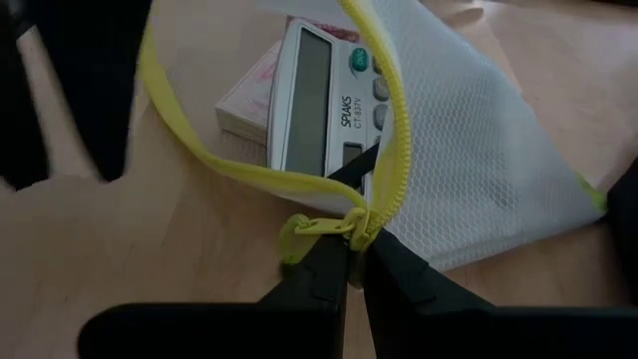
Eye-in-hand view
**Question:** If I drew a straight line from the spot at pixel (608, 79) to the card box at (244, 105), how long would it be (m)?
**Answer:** About 0.361 m apart.

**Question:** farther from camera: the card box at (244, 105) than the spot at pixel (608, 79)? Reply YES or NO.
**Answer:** NO

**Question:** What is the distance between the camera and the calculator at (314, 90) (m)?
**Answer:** Close to 0.186 m.

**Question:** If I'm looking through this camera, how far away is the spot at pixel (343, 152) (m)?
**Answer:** Somewhere near 0.177 m.

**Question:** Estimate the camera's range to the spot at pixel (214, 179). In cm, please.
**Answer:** The spot at pixel (214, 179) sits about 19.3 cm away.

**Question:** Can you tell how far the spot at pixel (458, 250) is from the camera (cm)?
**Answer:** Close to 16.5 cm.

